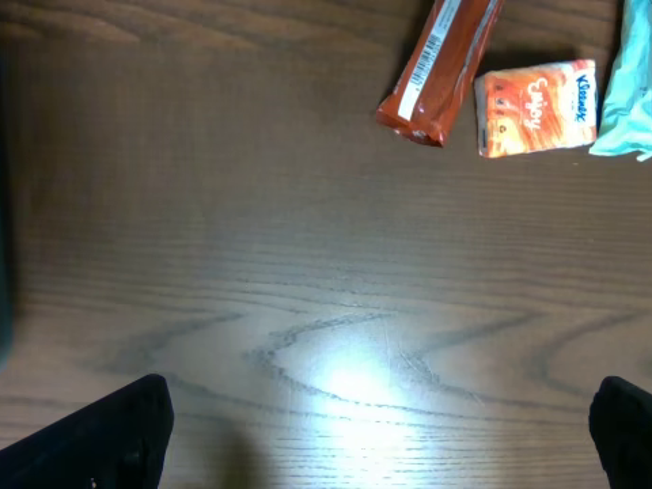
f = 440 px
Need to know how long the orange tissue pack is before moving on. Give it in centimetres. Number only. Answer: 7.6
Tell me the distance from the viewpoint to the orange tissue pack. Give it in centimetres. Number only. Answer: 27.7
Edge to edge, how wide is the orange tissue pack? Give it in centimetres. Number only. Answer: 5.1
What is the depth value of the red-orange snack bar at (417, 110)? Give it in centimetres. Number only. Answer: 28.3
